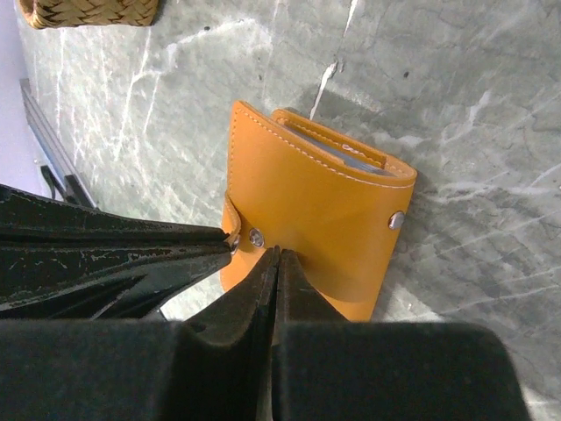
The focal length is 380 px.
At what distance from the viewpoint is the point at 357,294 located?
13.4 cm

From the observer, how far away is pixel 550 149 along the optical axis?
9.3cm

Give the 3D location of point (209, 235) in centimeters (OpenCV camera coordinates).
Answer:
(-2.7, 1.0, 14.8)

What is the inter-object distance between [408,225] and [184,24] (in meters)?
0.159

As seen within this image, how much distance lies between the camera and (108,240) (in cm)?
12.2

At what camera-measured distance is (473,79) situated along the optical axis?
0.103 m

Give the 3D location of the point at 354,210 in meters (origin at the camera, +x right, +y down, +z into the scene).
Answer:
(0.023, 0.000, 0.119)

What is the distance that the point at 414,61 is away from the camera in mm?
114

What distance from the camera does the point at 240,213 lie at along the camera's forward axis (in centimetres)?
16.4

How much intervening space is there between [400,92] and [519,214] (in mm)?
51

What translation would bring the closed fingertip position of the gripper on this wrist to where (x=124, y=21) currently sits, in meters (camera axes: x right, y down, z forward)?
(-0.087, -0.123, 0.064)

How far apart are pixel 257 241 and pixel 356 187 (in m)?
0.058

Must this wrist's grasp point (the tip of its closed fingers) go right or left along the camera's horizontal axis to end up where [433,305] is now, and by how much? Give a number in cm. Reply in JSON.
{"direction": "right", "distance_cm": 5.5}

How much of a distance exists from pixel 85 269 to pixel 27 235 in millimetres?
17

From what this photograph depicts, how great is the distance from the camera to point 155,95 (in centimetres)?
25.6

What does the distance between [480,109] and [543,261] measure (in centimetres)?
4.6

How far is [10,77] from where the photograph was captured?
56.9 cm

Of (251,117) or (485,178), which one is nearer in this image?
(485,178)

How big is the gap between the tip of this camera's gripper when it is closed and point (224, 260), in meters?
0.023

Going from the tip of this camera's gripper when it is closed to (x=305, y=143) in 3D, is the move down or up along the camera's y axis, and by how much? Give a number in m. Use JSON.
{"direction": "up", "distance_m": 0.040}

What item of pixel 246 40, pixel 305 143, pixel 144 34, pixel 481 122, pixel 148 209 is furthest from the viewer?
pixel 148 209

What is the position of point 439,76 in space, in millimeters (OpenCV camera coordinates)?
(47, -39, 109)

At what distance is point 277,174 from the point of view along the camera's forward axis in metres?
0.138

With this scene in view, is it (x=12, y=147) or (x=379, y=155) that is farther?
(x=12, y=147)

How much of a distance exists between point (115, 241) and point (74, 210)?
0.015 meters

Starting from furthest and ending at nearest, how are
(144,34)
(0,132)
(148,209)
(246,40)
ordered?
(0,132) → (148,209) → (144,34) → (246,40)

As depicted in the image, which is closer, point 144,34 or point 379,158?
point 379,158
